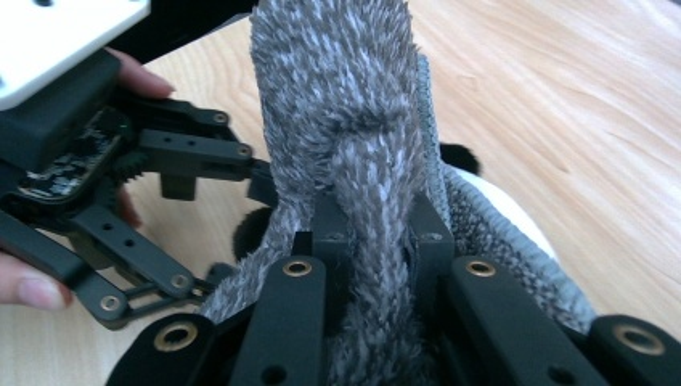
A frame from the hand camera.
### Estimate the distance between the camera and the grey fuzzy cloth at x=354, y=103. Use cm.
8.7

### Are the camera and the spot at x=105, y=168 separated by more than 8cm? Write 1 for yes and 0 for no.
1

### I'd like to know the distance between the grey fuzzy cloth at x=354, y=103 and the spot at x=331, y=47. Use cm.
1.6

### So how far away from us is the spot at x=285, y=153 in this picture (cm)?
10.3

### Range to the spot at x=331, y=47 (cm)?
8.9

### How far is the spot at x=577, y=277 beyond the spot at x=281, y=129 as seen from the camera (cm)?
10.7

